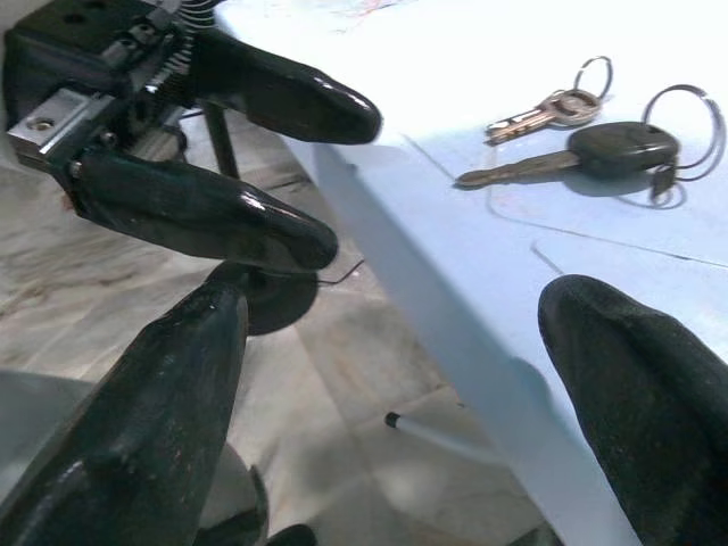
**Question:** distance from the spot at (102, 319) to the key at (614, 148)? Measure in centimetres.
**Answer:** They're about 119.4 cm apart.

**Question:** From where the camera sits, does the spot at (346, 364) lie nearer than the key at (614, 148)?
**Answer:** No

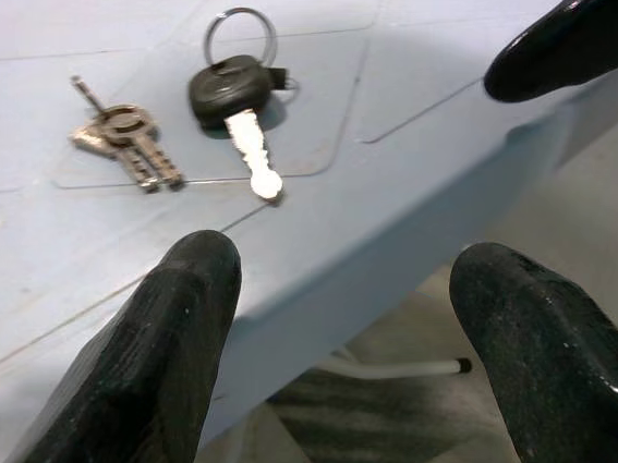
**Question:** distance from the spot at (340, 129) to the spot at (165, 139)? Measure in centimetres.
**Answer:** They're about 7.0 cm apart.

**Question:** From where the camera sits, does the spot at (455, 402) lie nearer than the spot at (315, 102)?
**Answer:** No

